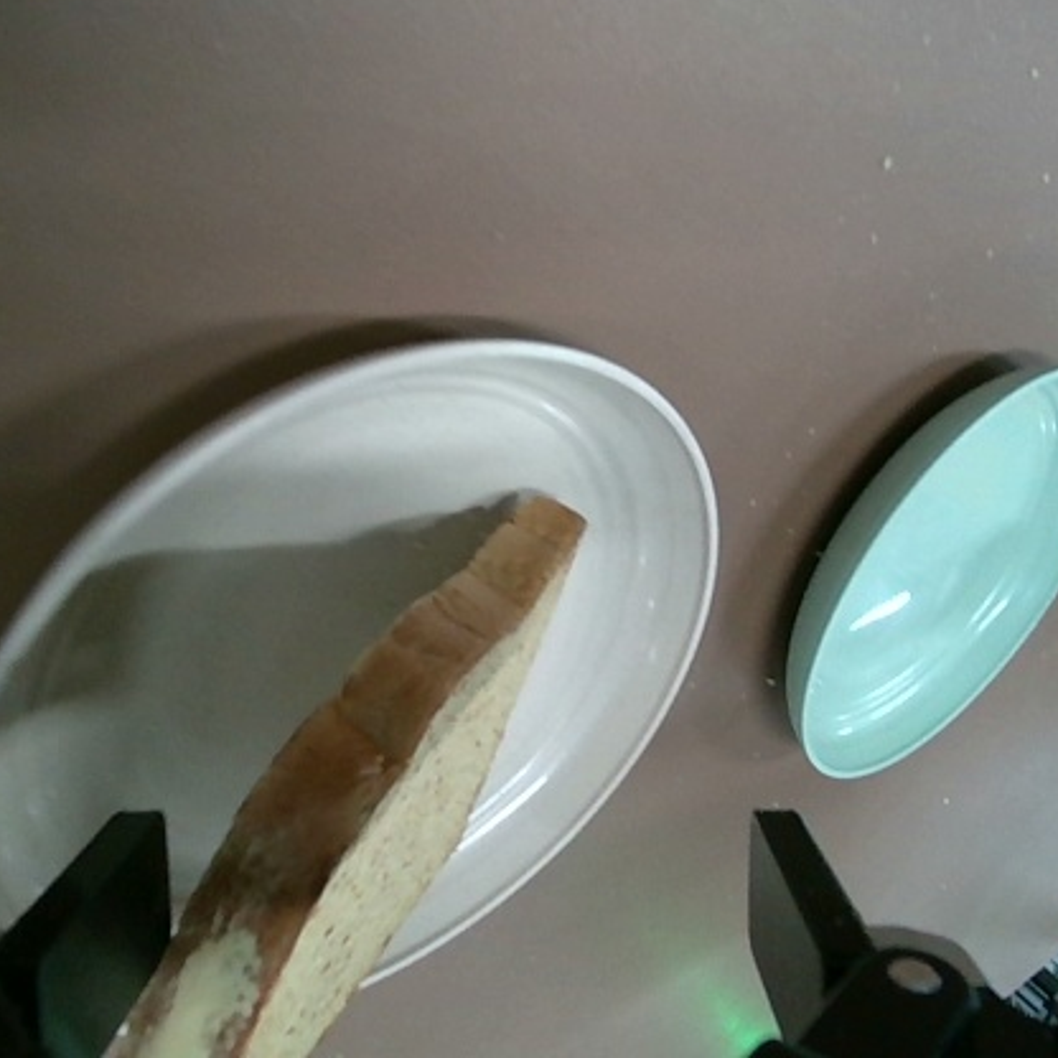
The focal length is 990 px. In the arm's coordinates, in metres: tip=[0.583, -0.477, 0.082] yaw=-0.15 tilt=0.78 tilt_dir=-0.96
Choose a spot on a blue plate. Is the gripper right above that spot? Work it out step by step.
Blue plate: at (954, 550)
Going straight down, the gripper lands at: (413, 763)
Gap right in the image ~ 0.295 m
Gap up in the image ~ -0.143 m, ignoring height (the point only appears above the landing spot because of the viewpoint)
Image right, in the arm's axes = (cos(yaw), sin(yaw)) = (cos(-0.15), sin(-0.15)) = (0.989, -0.149)
Image up, in the arm's axes = (-sin(yaw), cos(yaw)) = (0.149, 0.989)
Move = gap right * image right + gap up * image up = 0.295 * (0.989, -0.149) + (-0.143) * (0.149, 0.989) = (0.270, -0.185) m
New position = tip + move = (0.583, -0.477) + (0.270, -0.185) = (0.853, -0.662) m
Distance to move = sqrt(0.270**2 + (-0.185)**2) = 0.327 m
Lined up (within 0.02 m)? 0.327 >= 0.02, so no
